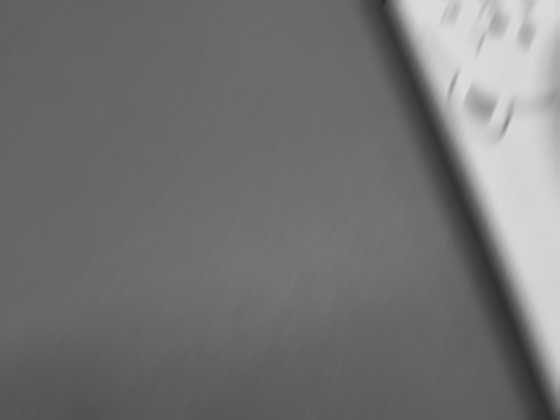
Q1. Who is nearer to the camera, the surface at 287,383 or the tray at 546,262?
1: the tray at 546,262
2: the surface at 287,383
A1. 2

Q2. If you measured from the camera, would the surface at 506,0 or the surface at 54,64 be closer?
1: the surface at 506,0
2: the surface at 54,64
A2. 2

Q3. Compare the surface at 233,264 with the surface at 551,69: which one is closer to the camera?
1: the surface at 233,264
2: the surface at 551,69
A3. 1

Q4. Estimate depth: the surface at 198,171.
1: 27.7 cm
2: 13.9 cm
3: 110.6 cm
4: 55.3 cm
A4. 1

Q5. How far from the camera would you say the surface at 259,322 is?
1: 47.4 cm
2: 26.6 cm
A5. 2

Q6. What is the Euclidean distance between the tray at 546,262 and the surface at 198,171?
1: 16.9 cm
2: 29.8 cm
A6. 1

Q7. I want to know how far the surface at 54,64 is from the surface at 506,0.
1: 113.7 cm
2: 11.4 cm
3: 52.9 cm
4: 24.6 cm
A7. 4

